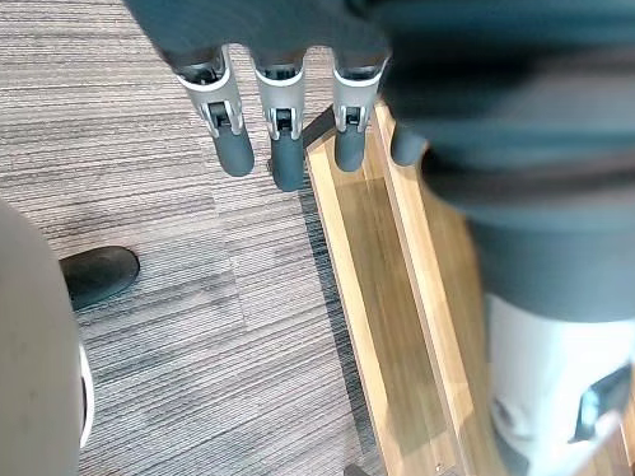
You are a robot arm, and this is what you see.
<question>If you measured straight from the spot at (140, 388) to the spot at (582, 147) with a ruler, what would you get?</question>
<answer>56.8 cm</answer>
<question>If you measured straight from the spot at (523, 442) to the spot at (432, 325) with a ruler, what would you get?</question>
<answer>32.9 cm</answer>
<question>If you measured straight from the spot at (46, 148) to the spot at (111, 83) with a ruler, what would you get?</question>
<answer>11.9 cm</answer>
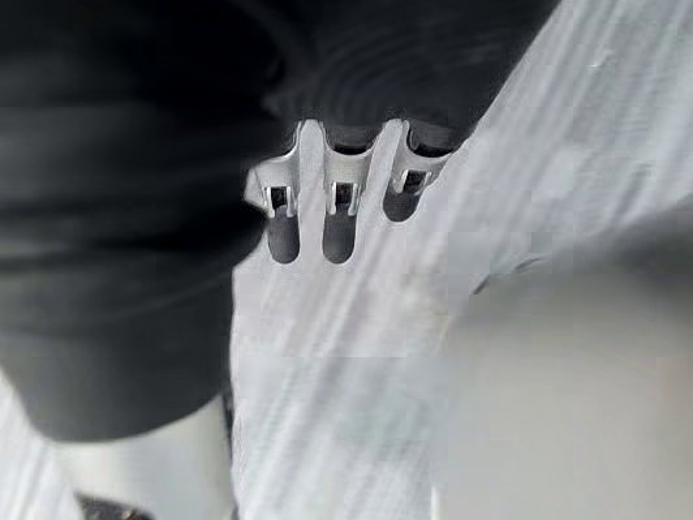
<question>If you measured straight from the spot at (672, 280) to the spot at (279, 236) with a ruler, what would you get?</question>
<answer>19.0 cm</answer>
<question>If you measured straight from the spot at (341, 493) to the spot at (351, 147) with a ruler, what would you get?</question>
<answer>58.3 cm</answer>
<question>If you measured straight from the spot at (295, 237) to the spot at (671, 292) with a ruler, what would you get?</question>
<answer>17.7 cm</answer>
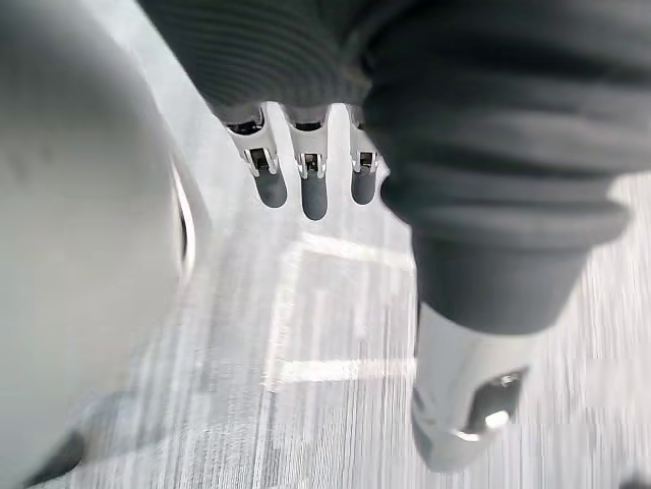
<question>If you measured straight from the spot at (232, 261) to the spot at (387, 19) with a ruler, what would you get?</question>
<answer>54.7 cm</answer>
<question>If you measured straight from the spot at (409, 399) to the spot at (451, 416) with a ruler, what would you get?</question>
<answer>75.4 cm</answer>
<question>If you measured straight from the spot at (225, 261) to the spot at (403, 331) with a ruler, what would you get?</question>
<answer>45.7 cm</answer>
